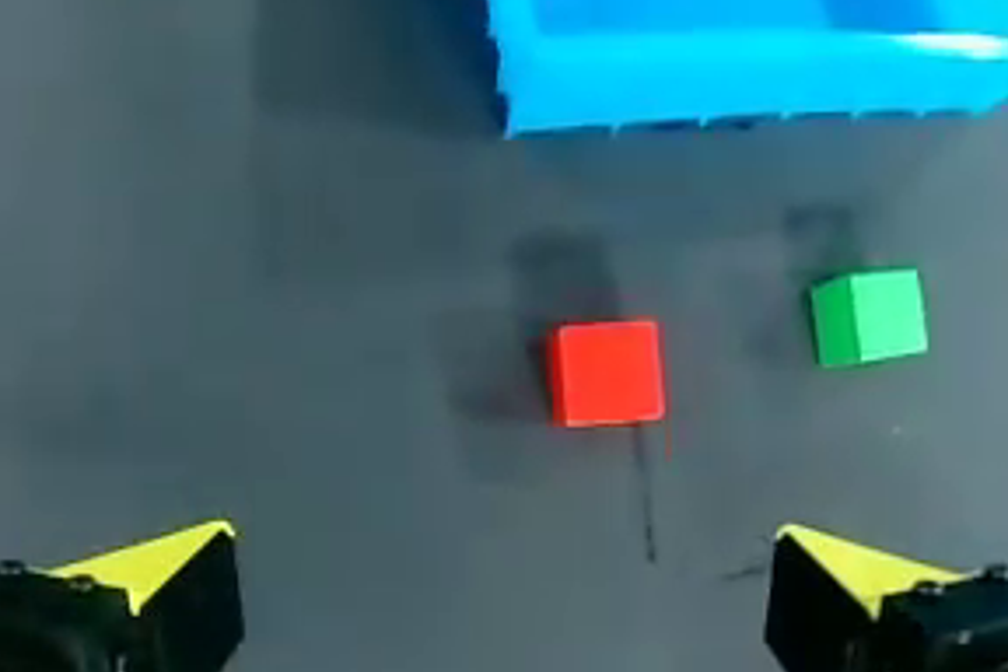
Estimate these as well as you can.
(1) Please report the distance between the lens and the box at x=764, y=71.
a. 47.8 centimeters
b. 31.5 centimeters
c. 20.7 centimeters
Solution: c
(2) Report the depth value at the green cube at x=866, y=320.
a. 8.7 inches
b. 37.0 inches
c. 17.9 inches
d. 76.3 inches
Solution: a
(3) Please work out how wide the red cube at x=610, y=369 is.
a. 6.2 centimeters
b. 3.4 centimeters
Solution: b
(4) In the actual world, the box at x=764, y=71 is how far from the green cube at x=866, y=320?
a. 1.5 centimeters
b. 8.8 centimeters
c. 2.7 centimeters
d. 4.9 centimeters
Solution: b
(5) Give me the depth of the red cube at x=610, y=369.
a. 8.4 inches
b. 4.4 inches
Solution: a
